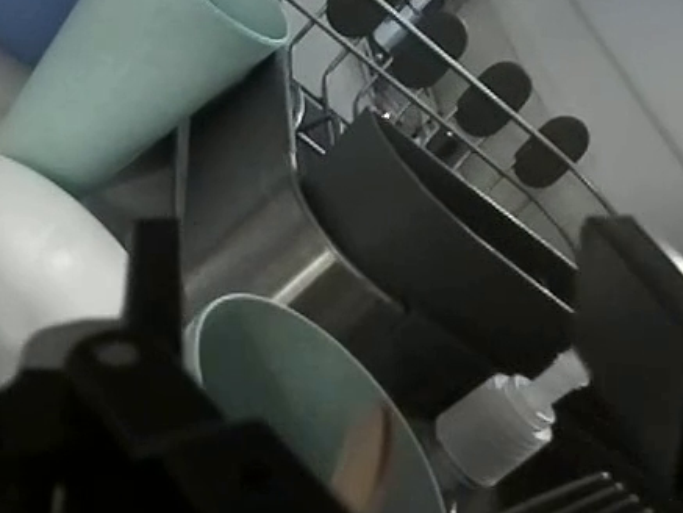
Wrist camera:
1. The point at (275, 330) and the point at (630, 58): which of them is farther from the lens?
the point at (630, 58)
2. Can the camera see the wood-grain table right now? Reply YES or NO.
NO
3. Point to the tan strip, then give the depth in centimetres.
(363, 462), 32.2cm
